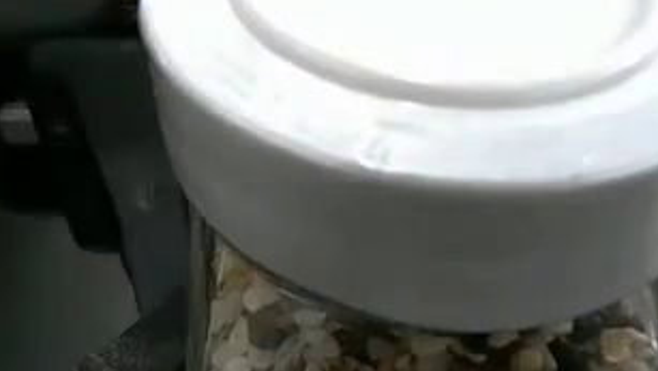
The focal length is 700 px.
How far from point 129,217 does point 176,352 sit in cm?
5.5

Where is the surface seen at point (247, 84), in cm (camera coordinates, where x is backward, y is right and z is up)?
(-5.1, -0.6, 0.7)

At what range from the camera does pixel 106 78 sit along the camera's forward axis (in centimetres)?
13.6

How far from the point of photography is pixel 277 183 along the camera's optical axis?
0.162 feet

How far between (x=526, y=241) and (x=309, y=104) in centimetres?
1.8

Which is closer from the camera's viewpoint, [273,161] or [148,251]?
[273,161]

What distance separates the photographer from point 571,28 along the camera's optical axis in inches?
2.14

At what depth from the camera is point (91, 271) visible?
0.358 meters

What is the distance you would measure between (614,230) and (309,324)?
2.6cm

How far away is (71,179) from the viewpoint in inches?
6.12

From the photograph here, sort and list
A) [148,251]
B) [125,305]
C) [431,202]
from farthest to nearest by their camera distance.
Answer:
[125,305], [148,251], [431,202]

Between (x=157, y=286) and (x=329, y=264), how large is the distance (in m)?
0.074

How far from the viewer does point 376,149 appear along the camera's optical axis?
0.047 metres

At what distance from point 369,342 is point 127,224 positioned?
0.251ft

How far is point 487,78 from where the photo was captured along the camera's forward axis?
50 mm

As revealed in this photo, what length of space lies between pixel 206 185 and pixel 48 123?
0.103m

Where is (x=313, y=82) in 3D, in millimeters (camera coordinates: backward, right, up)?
(-51, -1, 7)

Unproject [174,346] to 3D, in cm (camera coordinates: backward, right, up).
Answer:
(-7.7, -1.7, -1.8)

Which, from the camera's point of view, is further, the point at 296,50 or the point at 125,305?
the point at 125,305

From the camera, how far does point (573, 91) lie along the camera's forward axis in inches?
1.96

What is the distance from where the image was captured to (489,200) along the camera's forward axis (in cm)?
4.6

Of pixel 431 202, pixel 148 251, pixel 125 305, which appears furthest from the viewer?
pixel 125 305

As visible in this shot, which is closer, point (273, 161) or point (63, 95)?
point (273, 161)
